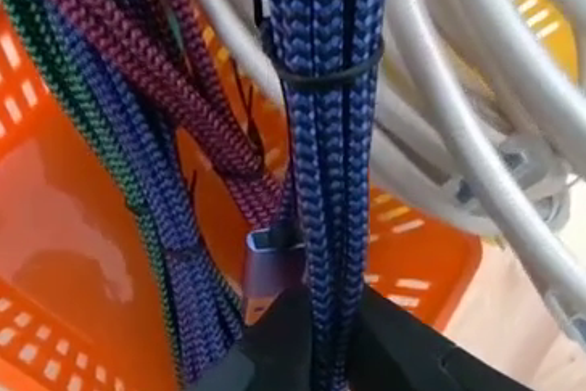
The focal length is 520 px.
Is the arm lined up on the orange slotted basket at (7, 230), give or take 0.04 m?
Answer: No
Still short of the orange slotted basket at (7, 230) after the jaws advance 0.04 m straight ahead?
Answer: Yes
